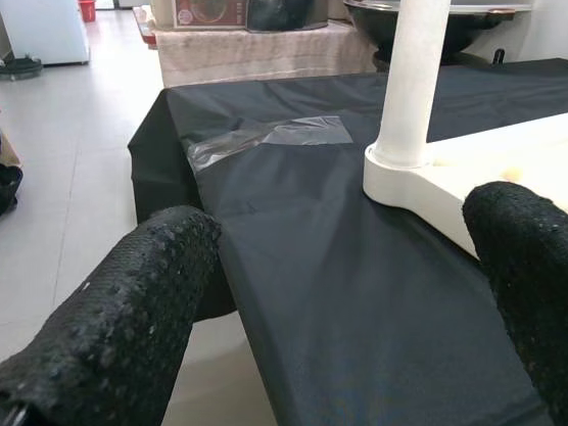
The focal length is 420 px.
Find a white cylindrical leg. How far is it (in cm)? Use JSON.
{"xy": [399, 146], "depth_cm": 33.0}
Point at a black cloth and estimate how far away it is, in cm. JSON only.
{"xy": [373, 320], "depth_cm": 23.4}
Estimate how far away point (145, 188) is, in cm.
65.8
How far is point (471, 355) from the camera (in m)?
0.216
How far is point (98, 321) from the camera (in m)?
0.059
